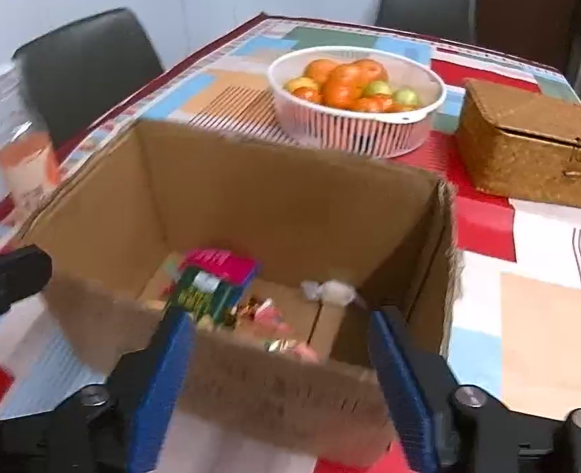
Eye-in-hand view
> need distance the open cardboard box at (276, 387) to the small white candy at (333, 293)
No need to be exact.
About 16 centimetres.
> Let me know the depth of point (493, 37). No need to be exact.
About 198 centimetres.
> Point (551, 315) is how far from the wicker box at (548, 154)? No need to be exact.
About 20 centimetres.
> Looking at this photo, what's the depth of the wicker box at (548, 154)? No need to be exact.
About 43 centimetres.
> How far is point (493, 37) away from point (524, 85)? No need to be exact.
About 157 centimetres.
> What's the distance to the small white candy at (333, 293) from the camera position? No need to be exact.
About 34 centimetres.
